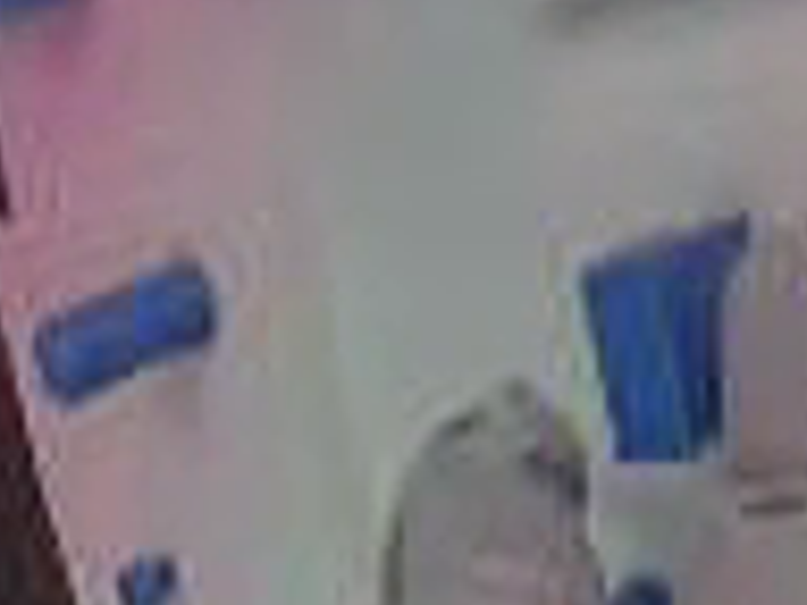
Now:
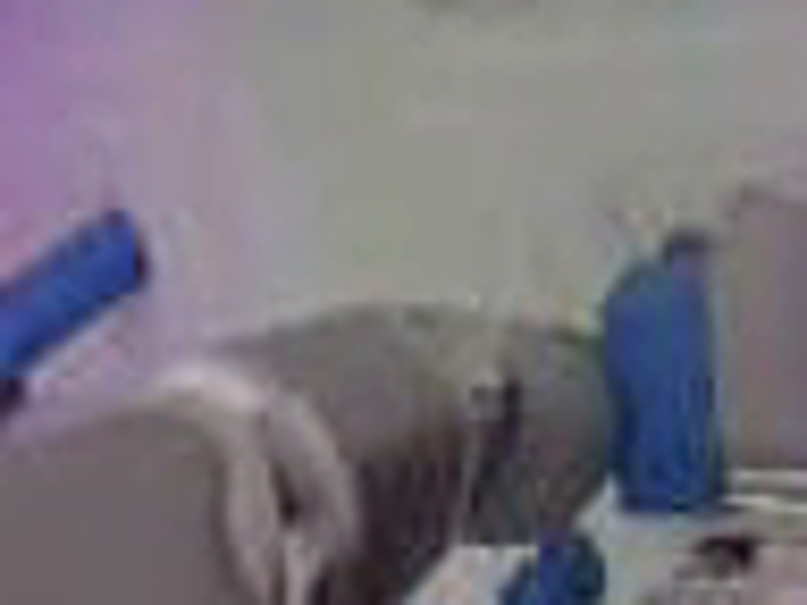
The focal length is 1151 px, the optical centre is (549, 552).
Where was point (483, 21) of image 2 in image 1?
[615, 42]
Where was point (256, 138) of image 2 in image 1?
[350, 181]
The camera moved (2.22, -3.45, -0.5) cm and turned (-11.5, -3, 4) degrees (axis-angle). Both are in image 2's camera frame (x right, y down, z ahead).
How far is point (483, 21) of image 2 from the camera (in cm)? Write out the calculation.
In image 1: (615, 42)
Lens distortion: too large to triangulate
Depth by eye ≈ 15.5 cm
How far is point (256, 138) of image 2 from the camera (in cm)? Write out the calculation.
In image 1: (350, 181)
Lens distortion: too large to triangulate
Depth by eye ≈ 20.6 cm
